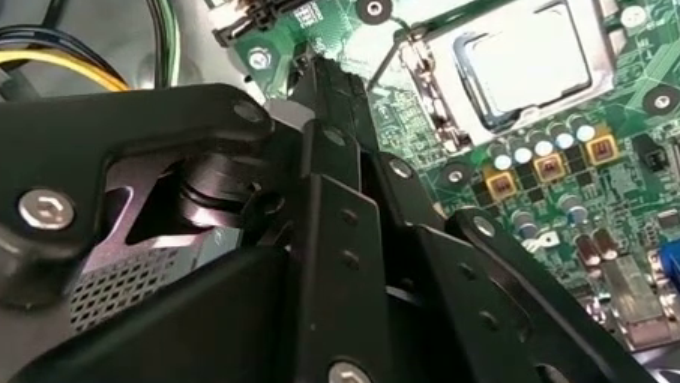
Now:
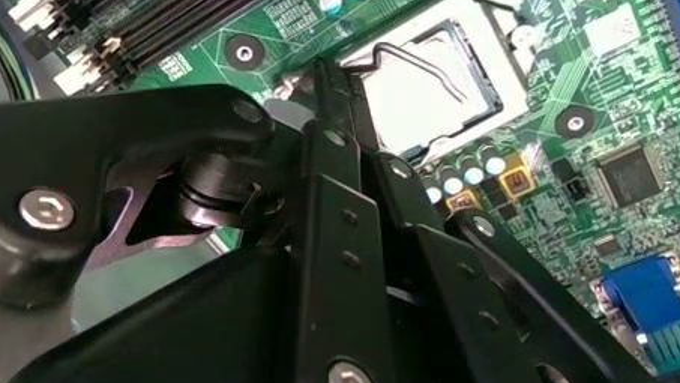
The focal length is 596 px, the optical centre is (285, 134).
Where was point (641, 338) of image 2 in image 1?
out of view
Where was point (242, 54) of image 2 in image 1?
[372, 9]
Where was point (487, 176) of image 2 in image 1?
[575, 142]
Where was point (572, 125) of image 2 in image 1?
[659, 103]
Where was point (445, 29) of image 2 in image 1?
[562, 2]
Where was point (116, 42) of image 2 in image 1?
out of view
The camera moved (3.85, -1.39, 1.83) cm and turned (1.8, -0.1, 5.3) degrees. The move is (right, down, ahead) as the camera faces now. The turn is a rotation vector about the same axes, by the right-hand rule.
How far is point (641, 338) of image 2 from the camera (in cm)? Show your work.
Match in image 1: out of view, so can't triangulate
Depth by eye ≈ 20.2 cm
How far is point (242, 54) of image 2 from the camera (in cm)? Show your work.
Match in image 1: (372, 9)
Lens distortion: small
Corrected for the turn = (372, 9) rotated by (-1.8, 0.1, -5.3) degrees = (362, 21)
Disparity in x = 362 - 242 = 120 px
Pixels from centre = 362 - 285 = 77 px
Depth = (focal length * move right - pixels from centre * move ahead) / disparity = (596 * 3.85 - 77 * 1.83) / 120 = (2294.6 - 140.91) / 120 = 2153.69 / 120 = 17.9 cm
